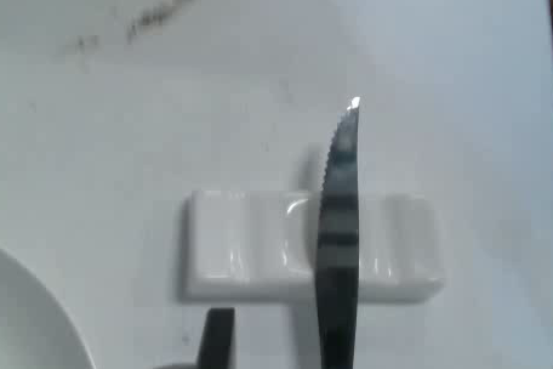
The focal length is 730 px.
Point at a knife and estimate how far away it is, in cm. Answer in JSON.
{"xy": [336, 279], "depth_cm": 30.2}
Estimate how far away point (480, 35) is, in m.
0.369
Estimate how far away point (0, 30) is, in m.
0.329
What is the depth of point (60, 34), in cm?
33.3
